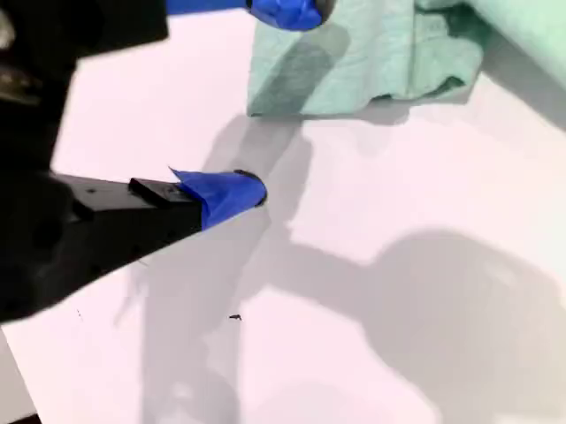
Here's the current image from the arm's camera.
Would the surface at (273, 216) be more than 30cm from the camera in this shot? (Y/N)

N

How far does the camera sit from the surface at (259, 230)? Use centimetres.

12.8

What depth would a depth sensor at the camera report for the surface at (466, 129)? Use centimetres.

9.2

